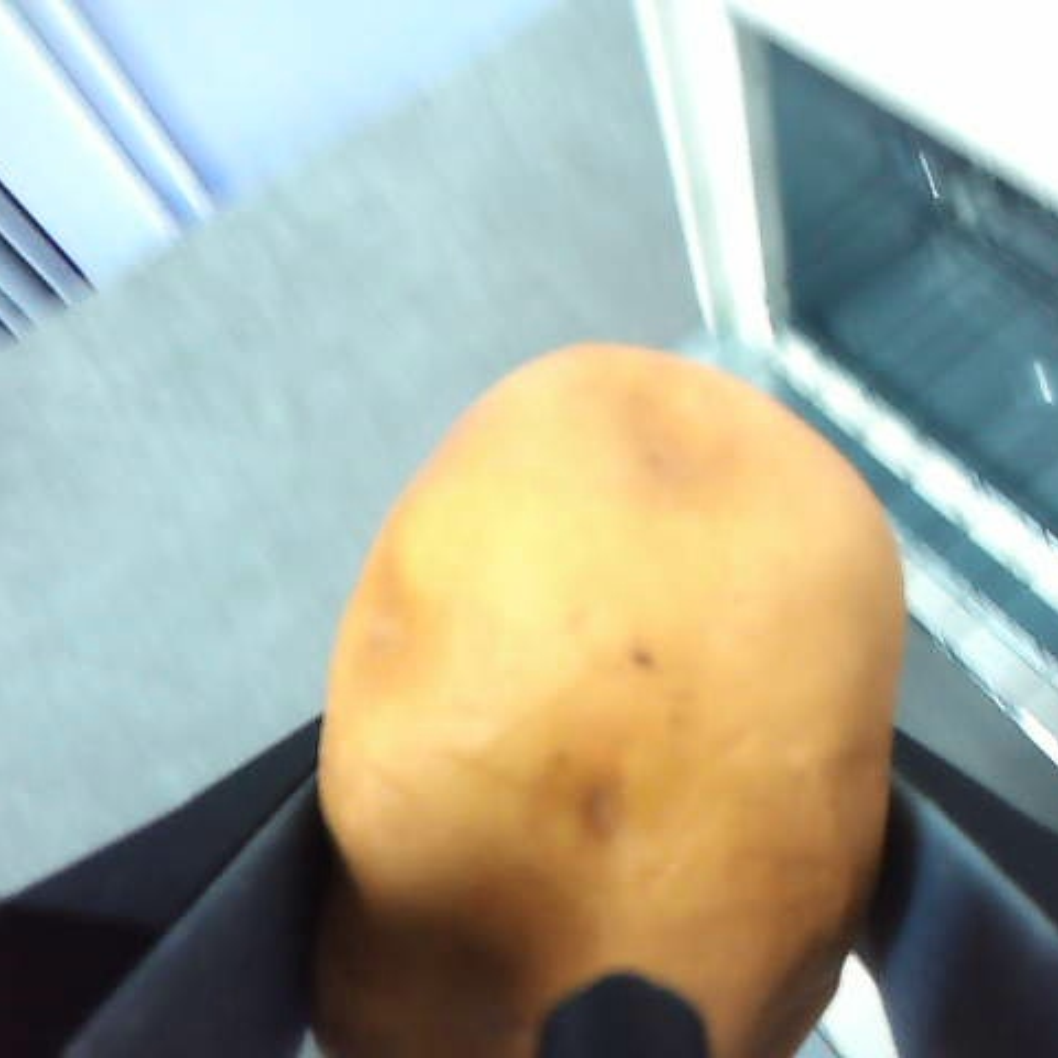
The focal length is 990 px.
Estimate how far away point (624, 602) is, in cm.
8.4
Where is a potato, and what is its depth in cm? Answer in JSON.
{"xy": [605, 754], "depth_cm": 8.2}
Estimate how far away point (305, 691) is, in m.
0.412
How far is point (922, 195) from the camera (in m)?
0.388
